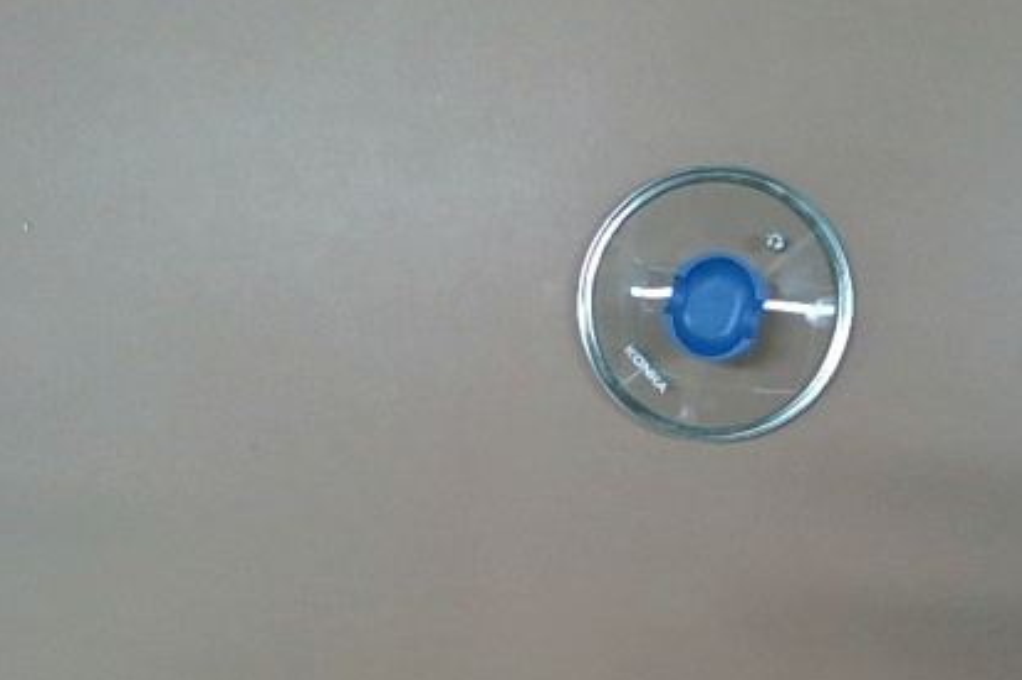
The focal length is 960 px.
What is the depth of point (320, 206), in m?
0.615
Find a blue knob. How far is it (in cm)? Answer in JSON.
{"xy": [716, 300], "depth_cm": 55.8}
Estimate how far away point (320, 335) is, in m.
0.628
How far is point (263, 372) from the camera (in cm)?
63.4
